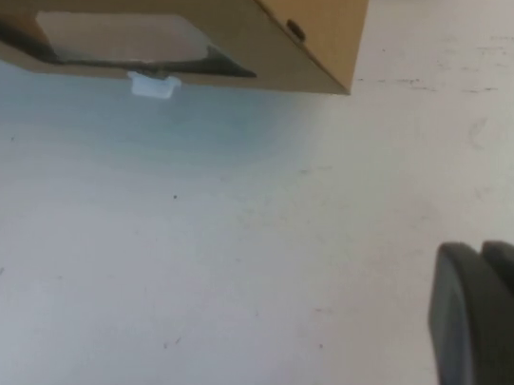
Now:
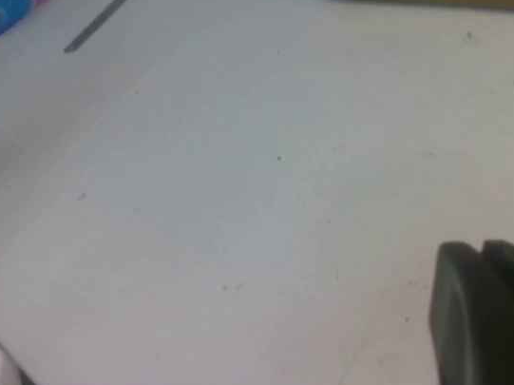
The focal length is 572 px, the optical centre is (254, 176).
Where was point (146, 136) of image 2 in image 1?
[43, 217]
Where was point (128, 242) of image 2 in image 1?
[64, 343]
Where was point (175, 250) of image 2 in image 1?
[107, 344]
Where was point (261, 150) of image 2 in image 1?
[155, 219]
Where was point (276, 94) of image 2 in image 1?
[152, 148]
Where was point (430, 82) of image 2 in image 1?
[284, 117]
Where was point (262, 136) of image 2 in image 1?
[151, 201]
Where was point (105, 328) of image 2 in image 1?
out of view
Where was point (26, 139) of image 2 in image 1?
out of view
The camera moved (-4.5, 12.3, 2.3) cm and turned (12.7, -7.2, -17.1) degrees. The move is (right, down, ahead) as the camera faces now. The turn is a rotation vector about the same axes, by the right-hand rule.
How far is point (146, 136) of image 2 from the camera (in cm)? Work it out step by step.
Match in image 1: (43, 217)
Lens distortion: small
Without the rotation = (43, 217) rotated by (-12.7, 7.2, 17.1) degrees = (95, 289)
Parallax in y = 289 − 136 = 153 px
Pixels from centre = 289 − 176 = 113 px
Depth = (focal length × move down − pixels from centre × move ahead) ÷ parallax = (572 × 12.3 − 113 × 2.3) ÷ 153 = (7035.6 − 259.9) ÷ 153 = 6775.7 ÷ 153 = 44.3 cm
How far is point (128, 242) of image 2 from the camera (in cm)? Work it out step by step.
Match in image 1: (64, 343)
Lens distortion: small
Without the rotation = (64, 343) rotated by (-12.7, 7.2, 17.1) degrees = (67, 423)
Parallax in y = 423 − 242 = 181 px
Pixels from centre = 423 − 176 = 247 px
Depth = (focal length × move down − pixels from centre × move ahead) ÷ parallax = (572 × 12.3 − 247 × 2.3) ÷ 181 = (7035.6 − 568.1) ÷ 181 = 6467.5 ÷ 181 = 35.7 cm
